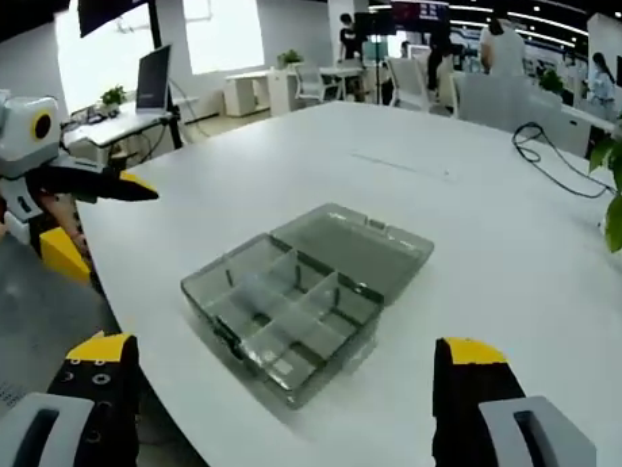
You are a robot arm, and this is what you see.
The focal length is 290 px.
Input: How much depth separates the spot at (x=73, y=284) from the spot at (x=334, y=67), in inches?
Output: 143.6
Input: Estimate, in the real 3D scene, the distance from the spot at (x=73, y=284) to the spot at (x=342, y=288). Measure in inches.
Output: 12.6
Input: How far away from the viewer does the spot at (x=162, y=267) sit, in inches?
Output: 13.9
